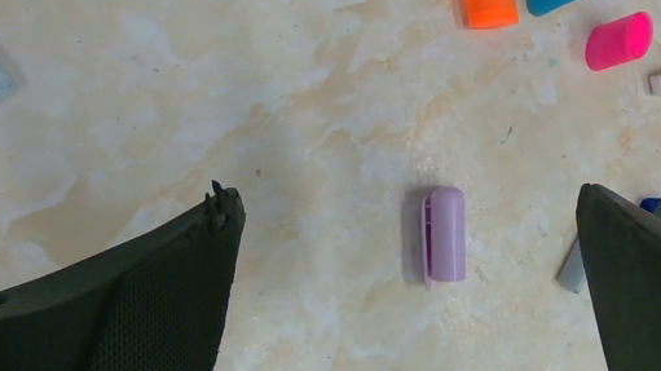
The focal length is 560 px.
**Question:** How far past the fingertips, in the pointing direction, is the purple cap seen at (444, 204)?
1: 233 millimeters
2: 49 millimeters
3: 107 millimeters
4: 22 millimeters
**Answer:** 2

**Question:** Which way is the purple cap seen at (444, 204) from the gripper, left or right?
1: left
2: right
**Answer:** 2

